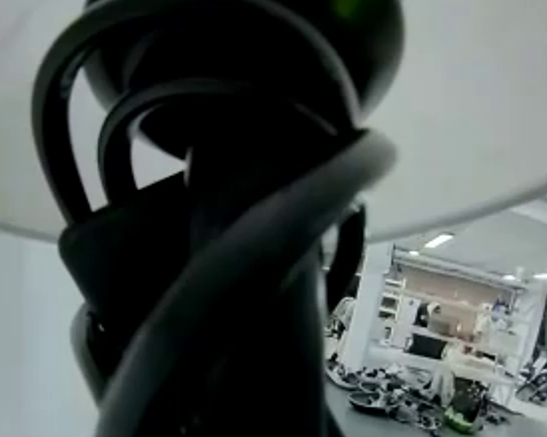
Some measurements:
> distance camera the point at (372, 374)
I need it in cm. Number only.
321.1
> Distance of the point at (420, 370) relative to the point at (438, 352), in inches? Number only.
25.2
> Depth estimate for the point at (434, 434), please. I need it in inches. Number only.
78.5
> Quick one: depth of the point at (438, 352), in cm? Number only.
380.7
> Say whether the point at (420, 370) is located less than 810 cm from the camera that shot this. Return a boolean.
true
